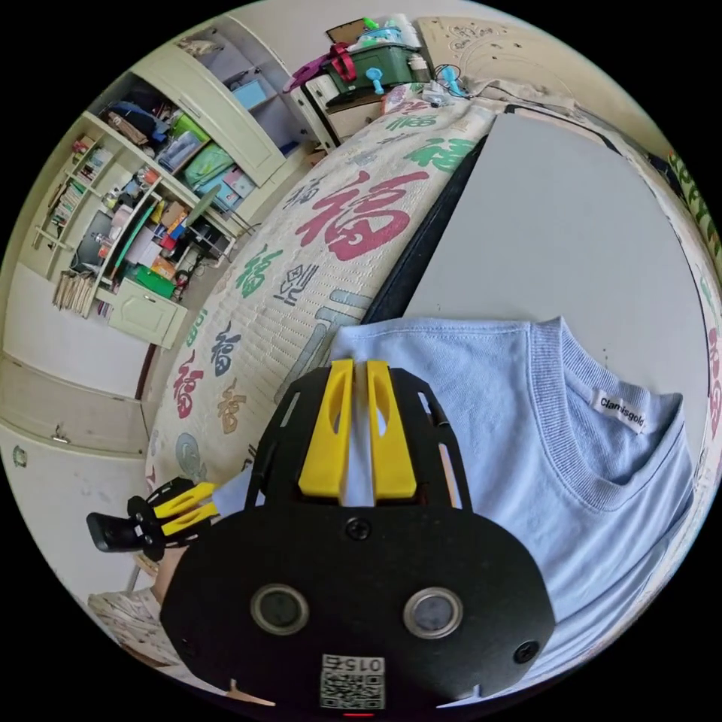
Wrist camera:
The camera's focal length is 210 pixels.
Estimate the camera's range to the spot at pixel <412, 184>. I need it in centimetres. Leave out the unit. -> 26.0
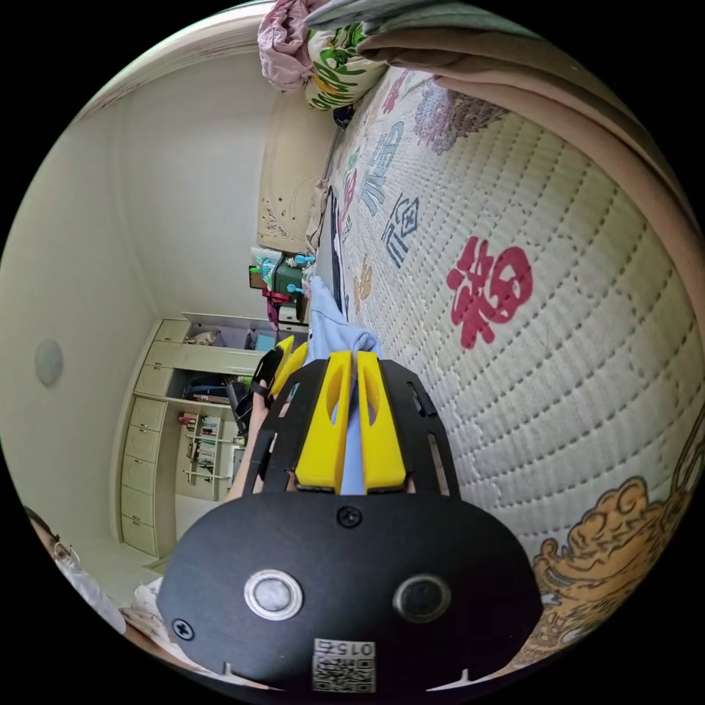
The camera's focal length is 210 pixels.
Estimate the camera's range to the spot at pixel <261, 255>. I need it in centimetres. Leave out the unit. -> 206.3
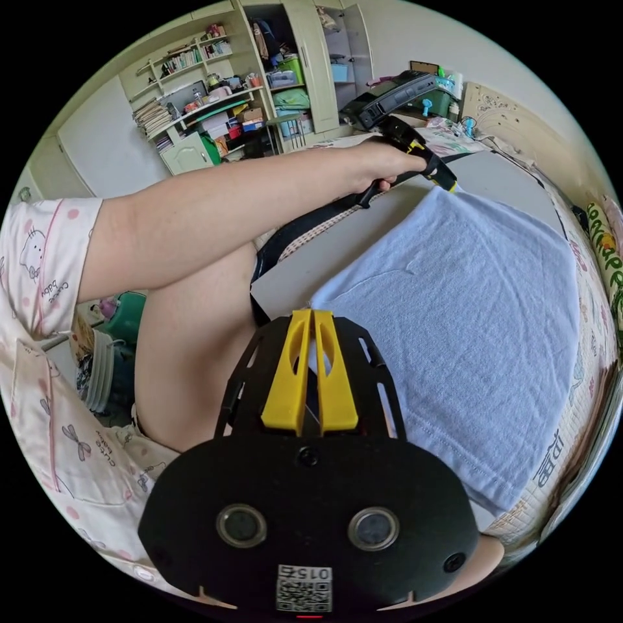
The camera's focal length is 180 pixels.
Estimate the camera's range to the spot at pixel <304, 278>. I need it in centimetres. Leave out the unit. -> 22.3
